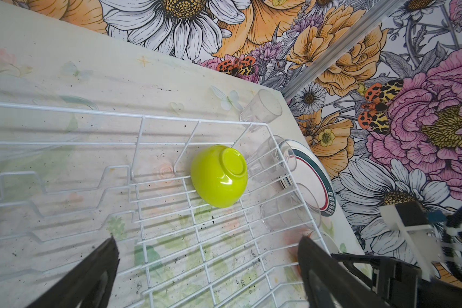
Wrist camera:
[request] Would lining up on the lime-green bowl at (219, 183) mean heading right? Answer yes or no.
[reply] yes
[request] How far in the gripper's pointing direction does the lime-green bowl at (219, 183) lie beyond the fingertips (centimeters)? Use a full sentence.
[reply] The approach depth from the fingertips to the lime-green bowl at (219, 183) is about 17.3cm.
